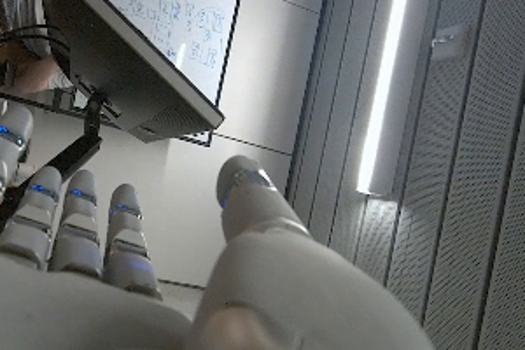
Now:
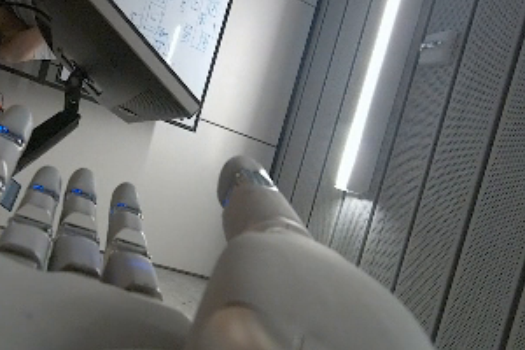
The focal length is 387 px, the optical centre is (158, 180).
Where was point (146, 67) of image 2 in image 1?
[163, 81]
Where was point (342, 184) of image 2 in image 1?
[363, 187]
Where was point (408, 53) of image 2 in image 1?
[419, 52]
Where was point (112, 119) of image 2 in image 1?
[132, 141]
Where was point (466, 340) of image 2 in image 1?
[511, 340]
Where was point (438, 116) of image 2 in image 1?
[457, 111]
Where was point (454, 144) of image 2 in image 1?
[476, 138]
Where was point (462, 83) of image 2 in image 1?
[479, 76]
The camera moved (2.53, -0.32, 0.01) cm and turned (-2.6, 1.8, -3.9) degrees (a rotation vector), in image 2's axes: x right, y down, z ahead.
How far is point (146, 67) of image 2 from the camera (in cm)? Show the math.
In image 1: (163, 81)
Lens distortion: small, but non-square pixels can throw off triangulation
Depth by eye ≈ 60.7 cm
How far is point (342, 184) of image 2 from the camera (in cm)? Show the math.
In image 1: (363, 187)
Lens distortion: small
Without the rotation = (363, 187) rotated by (2.6, -1.8, 3.9) degrees = (347, 183)
Disparity in x = 347 - 342 = 5 px, too small to triangulate
Depth by eye ≈ 175.5 cm
